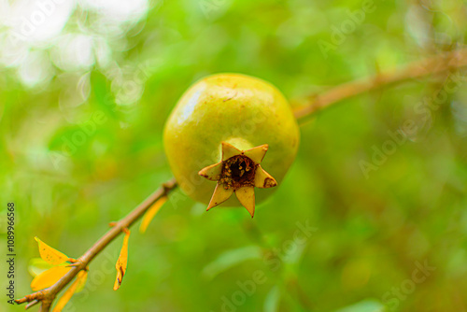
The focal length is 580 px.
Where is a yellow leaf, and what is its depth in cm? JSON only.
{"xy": [121, 262], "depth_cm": 27.1}
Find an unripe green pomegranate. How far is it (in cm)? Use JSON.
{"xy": [231, 139], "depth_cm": 29.2}
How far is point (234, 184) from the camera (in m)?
0.28
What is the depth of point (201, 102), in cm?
30.3
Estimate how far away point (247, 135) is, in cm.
29.5
